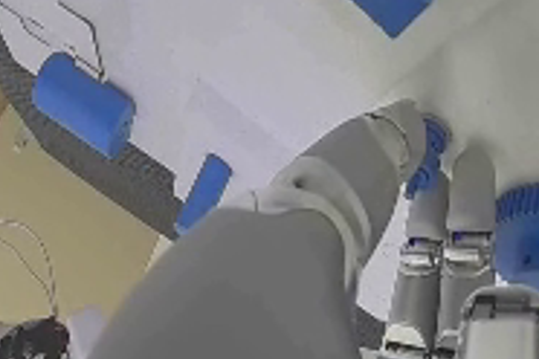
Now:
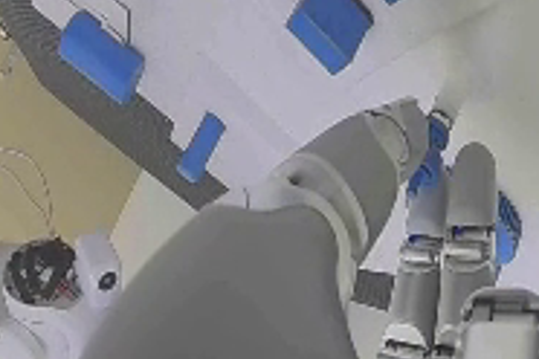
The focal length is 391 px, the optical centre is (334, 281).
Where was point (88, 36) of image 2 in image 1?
[64, 79]
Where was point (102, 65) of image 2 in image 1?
[83, 112]
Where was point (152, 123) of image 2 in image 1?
[152, 177]
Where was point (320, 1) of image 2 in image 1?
out of view
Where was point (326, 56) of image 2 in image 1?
[380, 3]
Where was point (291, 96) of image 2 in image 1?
[314, 113]
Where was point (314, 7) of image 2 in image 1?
out of view
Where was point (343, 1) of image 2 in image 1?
out of view
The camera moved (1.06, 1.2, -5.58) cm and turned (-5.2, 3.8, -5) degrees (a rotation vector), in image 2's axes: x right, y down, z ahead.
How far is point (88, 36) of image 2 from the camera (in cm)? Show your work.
Same point in image 1: (64, 79)
Lens distortion: too large to triangulate
Depth ≈ 21.6 cm
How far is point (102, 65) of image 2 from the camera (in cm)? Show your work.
Same point in image 1: (83, 112)
Lens distortion: too large to triangulate
Depth ≈ 22.6 cm
